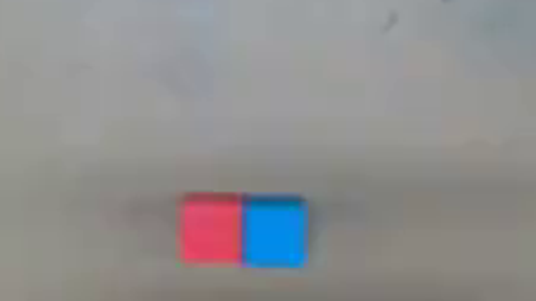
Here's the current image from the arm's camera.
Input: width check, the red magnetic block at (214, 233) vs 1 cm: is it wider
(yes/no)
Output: Yes
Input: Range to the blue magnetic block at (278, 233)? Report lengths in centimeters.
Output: 52 cm
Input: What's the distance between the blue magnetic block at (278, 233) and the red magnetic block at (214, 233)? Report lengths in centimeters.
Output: 4 cm
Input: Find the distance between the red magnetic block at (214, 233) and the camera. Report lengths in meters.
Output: 0.52 m
